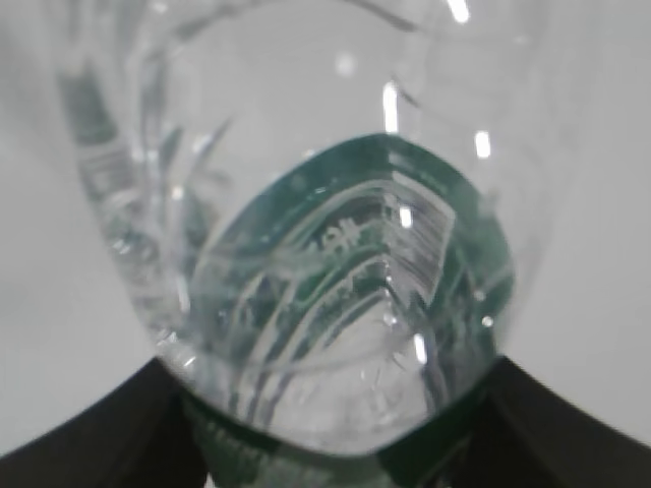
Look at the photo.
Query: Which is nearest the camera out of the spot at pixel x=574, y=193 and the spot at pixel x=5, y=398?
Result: the spot at pixel x=5, y=398
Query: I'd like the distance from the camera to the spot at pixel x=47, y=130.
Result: around 22.7 cm
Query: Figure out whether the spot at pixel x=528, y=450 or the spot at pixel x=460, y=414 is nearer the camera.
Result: the spot at pixel x=528, y=450
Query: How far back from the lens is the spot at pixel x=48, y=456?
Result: around 6.4 cm
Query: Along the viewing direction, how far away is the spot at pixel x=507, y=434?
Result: around 7.3 cm
